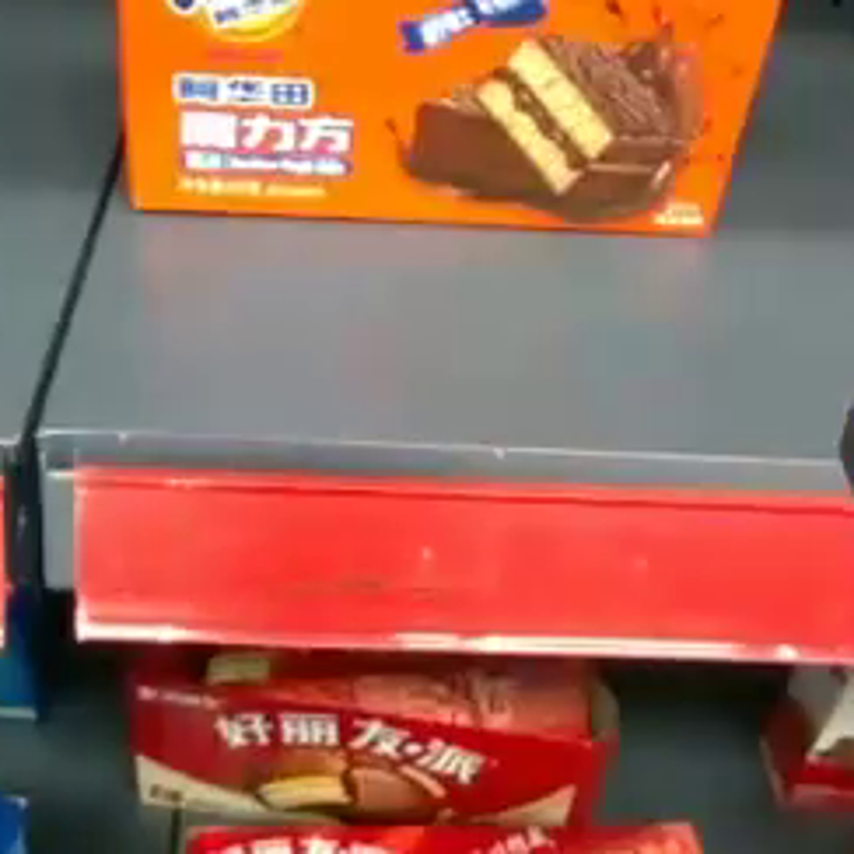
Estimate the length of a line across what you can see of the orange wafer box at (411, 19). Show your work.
Real span ≈ 16.4 cm
Endpoints: (120, 6), (767, 36)
Span in pixels = √((767 - 120)² + (36 - 6)²) = 648 px
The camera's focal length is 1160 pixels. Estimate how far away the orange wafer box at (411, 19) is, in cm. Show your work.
Depth = focal length · real span / span in pixels = 1160 · 16.4 / 648 = 29.4 cm
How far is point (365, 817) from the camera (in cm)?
59.1
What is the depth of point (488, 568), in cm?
25.8
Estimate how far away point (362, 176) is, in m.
0.318
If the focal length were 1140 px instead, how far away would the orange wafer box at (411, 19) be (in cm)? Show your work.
Depth = focal length · real span / span in pixels = 1140 · 16.4 / 648 = 28.9 cm
